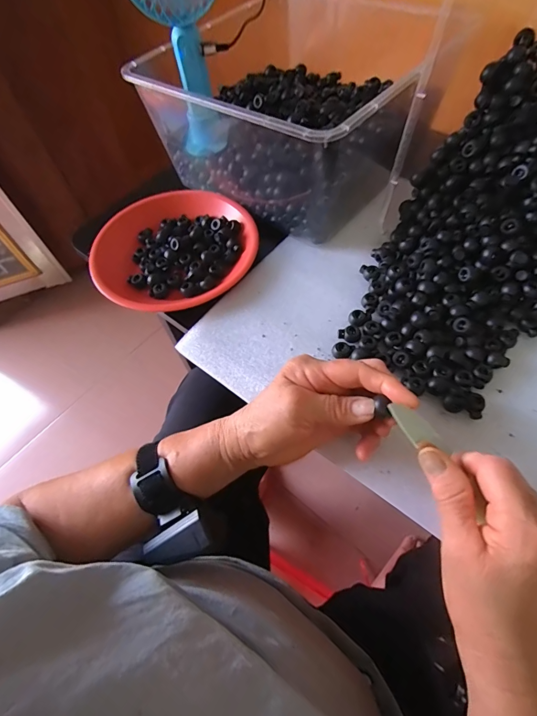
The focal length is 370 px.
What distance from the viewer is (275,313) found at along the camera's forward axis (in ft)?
1.276

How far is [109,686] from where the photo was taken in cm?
18.4

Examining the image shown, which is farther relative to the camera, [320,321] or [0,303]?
[0,303]

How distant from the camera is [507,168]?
0.351m

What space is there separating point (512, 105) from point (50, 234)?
134.4 cm

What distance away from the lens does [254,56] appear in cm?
54.4

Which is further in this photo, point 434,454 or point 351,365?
point 351,365

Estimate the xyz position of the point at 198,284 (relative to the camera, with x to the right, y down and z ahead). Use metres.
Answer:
(-0.079, -0.083, 0.412)

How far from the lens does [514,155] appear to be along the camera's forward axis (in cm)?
34.7

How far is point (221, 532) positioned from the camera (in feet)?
1.768

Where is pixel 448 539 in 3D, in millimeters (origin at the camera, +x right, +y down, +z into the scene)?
(112, 113, 228)

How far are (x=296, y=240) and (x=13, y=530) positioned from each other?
1.291 feet

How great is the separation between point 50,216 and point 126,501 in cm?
125.6

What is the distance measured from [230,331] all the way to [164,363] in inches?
38.53

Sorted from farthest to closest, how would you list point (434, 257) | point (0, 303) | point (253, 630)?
point (0, 303) → point (434, 257) → point (253, 630)

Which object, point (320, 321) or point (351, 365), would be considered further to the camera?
point (320, 321)

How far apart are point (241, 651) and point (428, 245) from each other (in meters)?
0.376

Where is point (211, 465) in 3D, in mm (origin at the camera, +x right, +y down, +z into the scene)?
(-47, 90, 306)

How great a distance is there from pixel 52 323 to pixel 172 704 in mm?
1498

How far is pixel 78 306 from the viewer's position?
1.409 meters

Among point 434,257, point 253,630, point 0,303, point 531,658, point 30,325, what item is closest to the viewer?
point 531,658

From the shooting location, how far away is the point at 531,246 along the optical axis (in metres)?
0.355

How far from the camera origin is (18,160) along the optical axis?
3.548 ft
